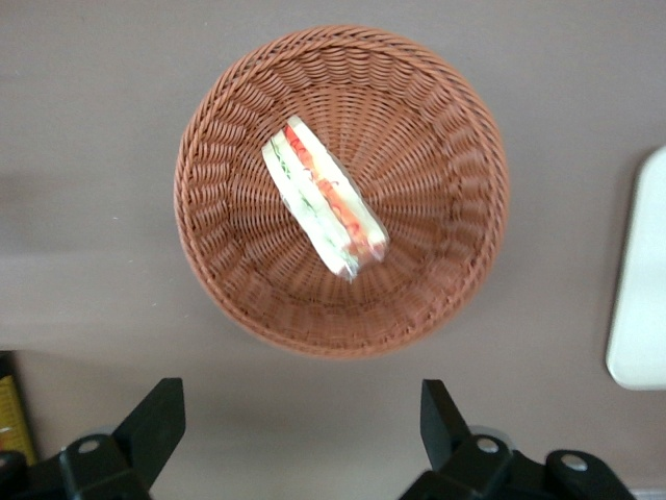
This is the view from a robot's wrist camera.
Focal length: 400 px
The real-world width of the basket is close to 288 millimeters.
From the lens, the basket is about 379 millimeters away.
